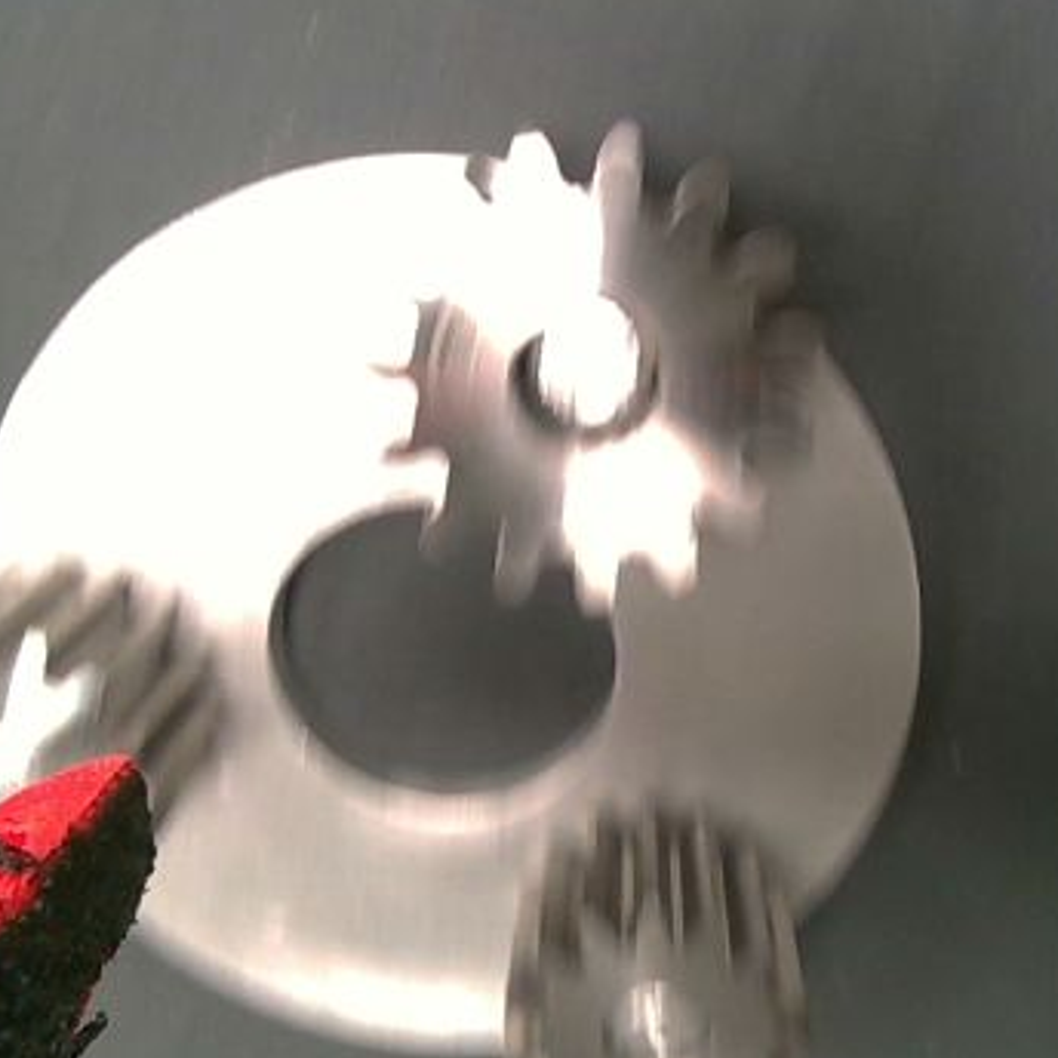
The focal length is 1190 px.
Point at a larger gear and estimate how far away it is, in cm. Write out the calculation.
Position in the image: (607, 370)
Edges: (422, 310), (798, 438)
Apparent size = sqrt((798 - 422)**2 + (438 - 310)**2) = 397 px
Actual size ~ 4.3 cm
Distance from the camera = focal length * actual size / apparent size = 1190 * 4.3 / 397 = 12.9 cm
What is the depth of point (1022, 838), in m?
0.19
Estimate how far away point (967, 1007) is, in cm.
19.9
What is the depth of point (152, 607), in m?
0.17
